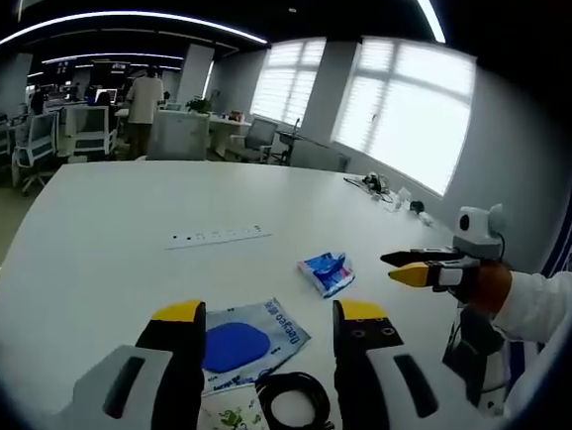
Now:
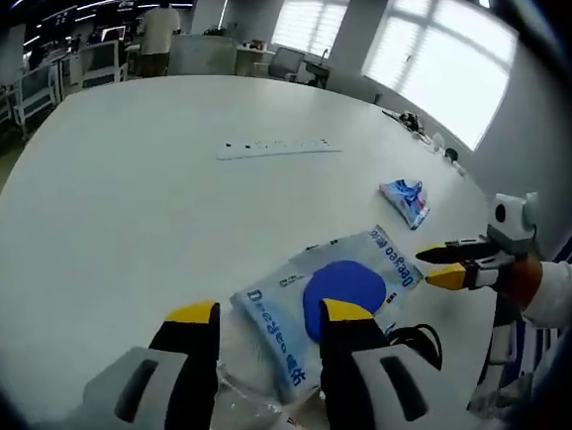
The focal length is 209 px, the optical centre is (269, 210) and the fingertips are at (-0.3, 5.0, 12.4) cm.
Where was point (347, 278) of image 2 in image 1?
[236, 335]
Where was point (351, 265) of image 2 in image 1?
[243, 326]
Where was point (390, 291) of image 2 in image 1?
[274, 346]
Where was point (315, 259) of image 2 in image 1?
[213, 320]
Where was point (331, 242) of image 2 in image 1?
[228, 309]
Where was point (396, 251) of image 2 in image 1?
[286, 317]
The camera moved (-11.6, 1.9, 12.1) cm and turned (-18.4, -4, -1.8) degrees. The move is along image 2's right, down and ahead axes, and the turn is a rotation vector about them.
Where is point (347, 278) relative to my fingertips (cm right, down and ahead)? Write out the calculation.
In image 1: (236, 335)
Lens distortion: too large to triangulate
Depth ~ 20.0 cm
Right of the camera ~ 8.2 cm
Down from the camera ~ 7.1 cm
From the fingertips = (right, down, depth) - fingertips = (8.2, 7.1, 20.0) - (-0.3, 5.0, 12.4) = (8.5, 2.1, 7.6) cm
Between the fingers? no
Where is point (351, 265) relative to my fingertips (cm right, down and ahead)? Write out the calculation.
In image 1: (243, 326)
Lens distortion: too large to triangulate
Depth ~ 21.5 cm
Right of the camera ~ 9.2 cm
Down from the camera ~ 6.0 cm
From the fingertips = (right, down, depth) - fingertips = (9.2, 6.0, 21.5) - (-0.3, 5.0, 12.4) = (9.5, 1.0, 9.1) cm
Between the fingers? no
